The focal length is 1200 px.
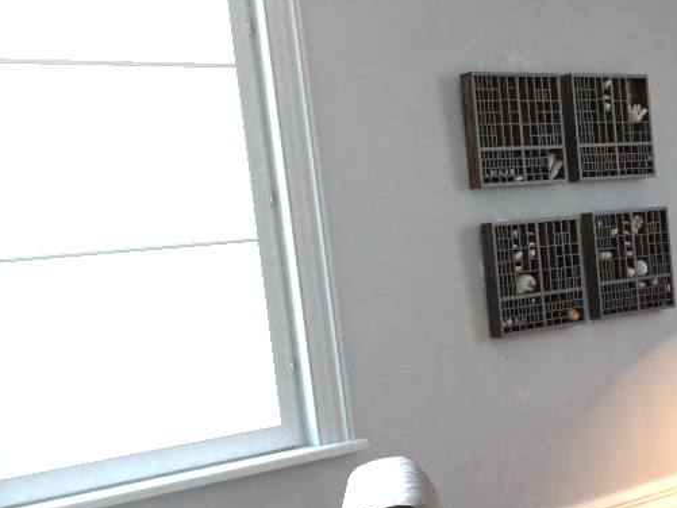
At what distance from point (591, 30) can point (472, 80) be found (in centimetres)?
82

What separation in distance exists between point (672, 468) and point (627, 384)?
0.43 meters

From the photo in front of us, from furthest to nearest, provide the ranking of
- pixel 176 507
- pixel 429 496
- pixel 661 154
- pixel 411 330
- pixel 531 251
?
pixel 661 154 > pixel 531 251 > pixel 411 330 > pixel 176 507 > pixel 429 496

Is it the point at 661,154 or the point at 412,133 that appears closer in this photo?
the point at 412,133

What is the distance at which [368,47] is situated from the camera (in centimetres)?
415

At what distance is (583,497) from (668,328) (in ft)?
2.83

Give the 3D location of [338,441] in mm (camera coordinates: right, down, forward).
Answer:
(0, 606, 3857)

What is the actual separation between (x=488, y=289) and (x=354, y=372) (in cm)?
68

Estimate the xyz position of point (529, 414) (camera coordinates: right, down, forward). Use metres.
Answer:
(0.70, 0.59, 4.44)

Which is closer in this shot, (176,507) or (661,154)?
(176,507)

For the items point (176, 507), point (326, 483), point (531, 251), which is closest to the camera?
point (176, 507)

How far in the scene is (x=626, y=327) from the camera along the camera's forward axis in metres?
4.84

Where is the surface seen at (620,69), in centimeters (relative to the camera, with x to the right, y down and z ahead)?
(114, -75, 499)

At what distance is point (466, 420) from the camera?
4244mm

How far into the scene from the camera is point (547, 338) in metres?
4.55

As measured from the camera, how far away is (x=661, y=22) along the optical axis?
5.19 metres

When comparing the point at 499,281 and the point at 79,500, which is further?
the point at 499,281

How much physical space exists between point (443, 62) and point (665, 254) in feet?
4.26

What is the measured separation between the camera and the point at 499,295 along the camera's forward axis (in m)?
4.32

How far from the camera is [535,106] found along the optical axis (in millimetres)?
4538

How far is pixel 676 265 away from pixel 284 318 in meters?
2.01

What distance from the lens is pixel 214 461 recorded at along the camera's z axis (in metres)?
3.62

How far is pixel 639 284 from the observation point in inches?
190
